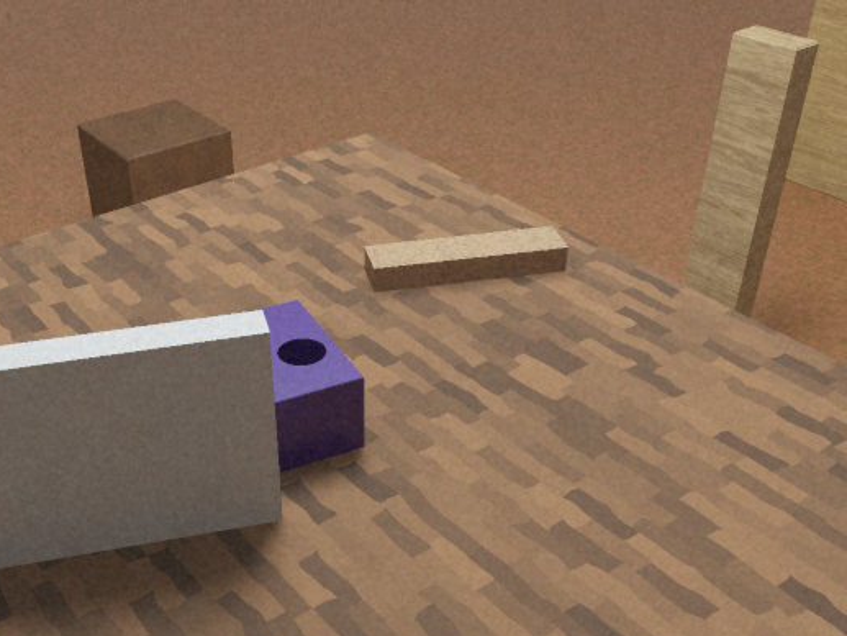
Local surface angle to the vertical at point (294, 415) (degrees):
0°
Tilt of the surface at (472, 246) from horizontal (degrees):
0°
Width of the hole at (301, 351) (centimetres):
2.9 centimetres
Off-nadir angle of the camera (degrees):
58°
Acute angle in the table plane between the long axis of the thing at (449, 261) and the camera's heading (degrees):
75°
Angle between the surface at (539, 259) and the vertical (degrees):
1°
